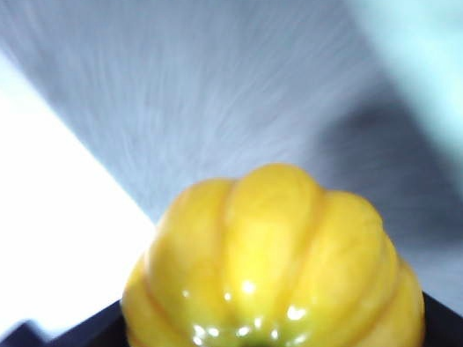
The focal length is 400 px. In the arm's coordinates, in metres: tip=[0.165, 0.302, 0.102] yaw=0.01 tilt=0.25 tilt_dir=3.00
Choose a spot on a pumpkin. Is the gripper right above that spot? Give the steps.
Pumpkin: at (272, 285)
Going straight down, the gripper lands at: (273, 299)
Error right in the picture ≈ 0.008 m
Error up in the picture ≈ 0.029 m
Picture right, in the arm's axes = (cos(yaw), sin(yaw)) = (cos(0.01), sin(0.01)) = (1.000, 0.010)
Picture up, in the arm's axes = (-sin(yaw), cos(yaw)) = (-0.010, 1.000)
Move = error right · picture right + error up · picture up = 0.008 · (1.000, 0.010) + 0.029 · (-0.010, 1.000) = (0.008, 0.029) m
New position = tip + move = (0.165, 0.302) + (0.008, 0.029) = (0.173, 0.331) m
Length of the move = √(0.008² + 0.029²) = 0.030 m
Lined up (within 0.02 m)? 0.030 ≥ 0.02, so no
